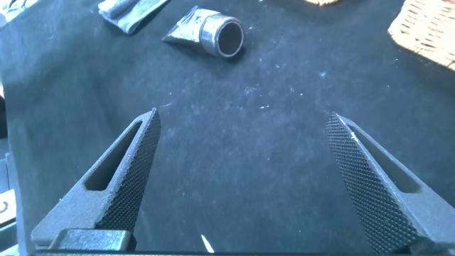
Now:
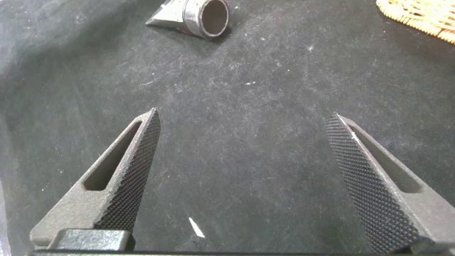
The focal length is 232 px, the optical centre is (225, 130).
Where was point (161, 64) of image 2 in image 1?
[176, 80]
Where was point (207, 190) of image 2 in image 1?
[220, 209]
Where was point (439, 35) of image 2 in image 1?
[449, 66]
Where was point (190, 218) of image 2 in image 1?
[202, 236]
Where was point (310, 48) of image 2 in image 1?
[322, 74]
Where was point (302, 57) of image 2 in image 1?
[315, 83]
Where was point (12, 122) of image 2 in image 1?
[32, 132]
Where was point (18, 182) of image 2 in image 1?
[37, 191]
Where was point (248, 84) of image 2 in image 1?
[262, 107]
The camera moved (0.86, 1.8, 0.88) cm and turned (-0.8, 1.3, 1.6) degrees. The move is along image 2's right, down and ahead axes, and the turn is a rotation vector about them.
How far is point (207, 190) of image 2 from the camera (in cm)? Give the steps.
Same point in image 1: (220, 209)
Lens distortion: small
Corrected for the turn = (220, 209) rotated by (0.8, -1.3, -1.6) degrees = (217, 206)
Disparity in y = 206 - 190 = 16 px
Pixels from centre = 206 - 130 = 76 px
Depth = (focal length × move down - pixels from centre × move ahead) / disparity = (232 × 1.8 - 76 × 0.88) / 16 = (417.6 - 66.88) / 16 = 350.72 / 16 = 21.9 cm
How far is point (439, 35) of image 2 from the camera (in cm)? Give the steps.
Same point in image 1: (449, 66)
Lens distortion: small
Corrected for the turn = (449, 66) rotated by (0.8, -1.3, -1.6) degrees = (438, 58)
Disparity in y = 58 - 35 = 23 px
Pixels from centre = 58 - 130 = -72 px
Depth = (focal length × move down - pixels from centre × move ahead) / disparity = (232 × 1.8 - (-72) × 0.88) / 23 = (417.6 - (-63.36)) / 23 = 480.96 / 23 = 20.9 cm
